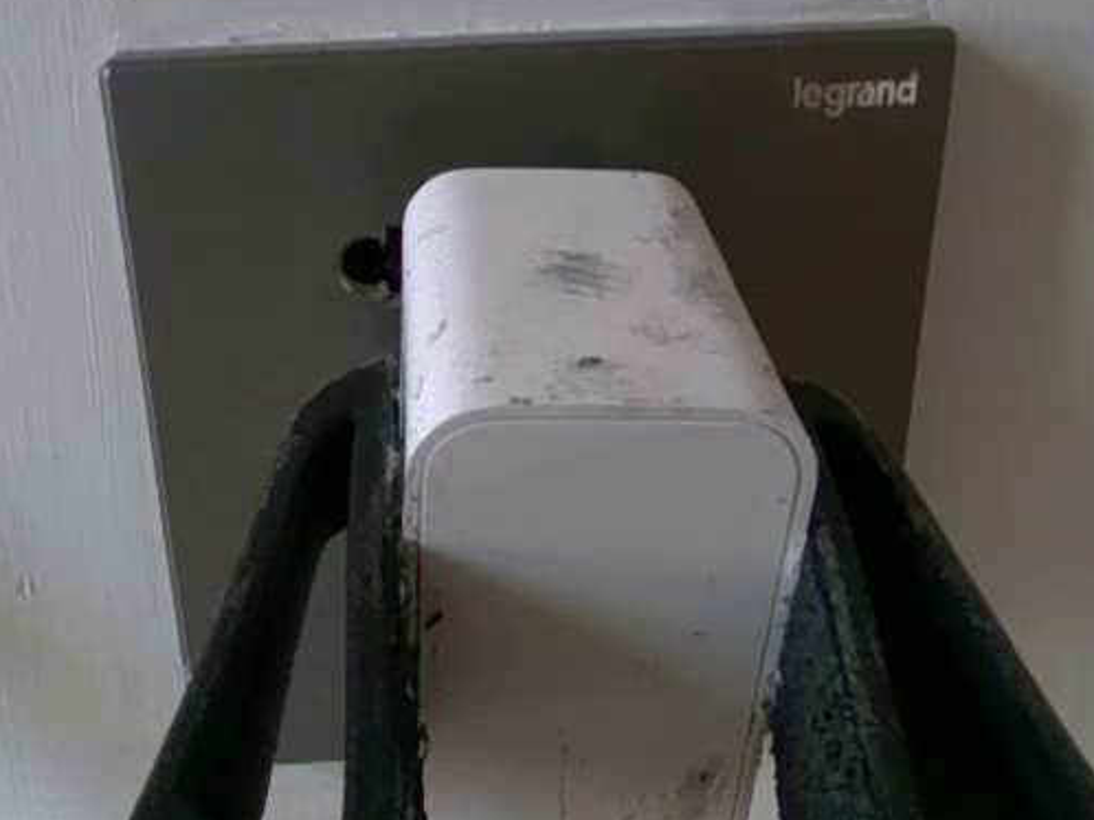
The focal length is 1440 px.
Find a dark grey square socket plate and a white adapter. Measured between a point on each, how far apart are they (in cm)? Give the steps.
Dark grey square socket plate: at (282, 143), depth ≈ 14.8 cm
White adapter: at (603, 434), depth ≈ 9.9 cm
Offset in the image plane ≈ 4.2 cm
Depth offset = 14.8 - 9.9 = 4.9 cm
Straight-line distance = √(offset in the image plane² + depth offset²) = √(4.2² + 4.9²) = 6.5 cm
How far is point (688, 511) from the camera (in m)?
0.102
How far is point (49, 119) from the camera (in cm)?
15.4
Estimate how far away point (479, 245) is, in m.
0.120
